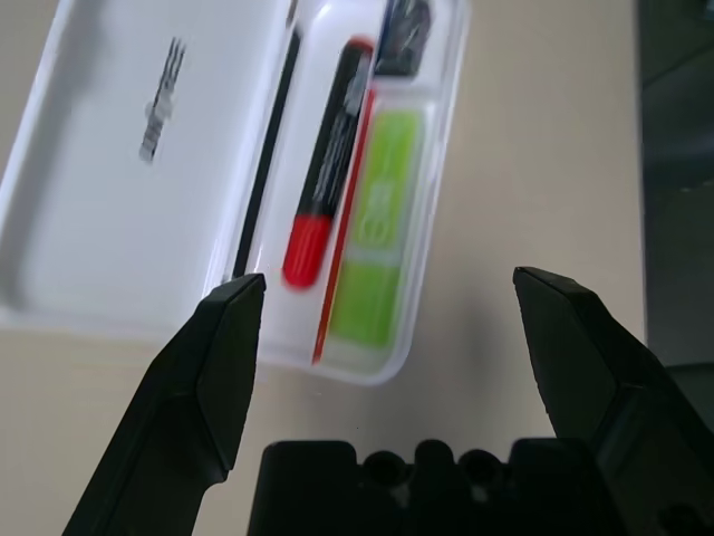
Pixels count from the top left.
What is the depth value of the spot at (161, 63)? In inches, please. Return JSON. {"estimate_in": 7.2}
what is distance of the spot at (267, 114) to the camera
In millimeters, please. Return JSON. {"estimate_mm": 223}
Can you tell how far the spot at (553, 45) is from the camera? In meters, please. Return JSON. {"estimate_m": 0.206}
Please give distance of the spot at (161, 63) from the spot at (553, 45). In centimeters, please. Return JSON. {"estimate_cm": 17.7}
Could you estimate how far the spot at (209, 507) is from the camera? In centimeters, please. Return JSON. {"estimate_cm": 19.9}
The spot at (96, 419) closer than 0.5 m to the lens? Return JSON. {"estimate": true}
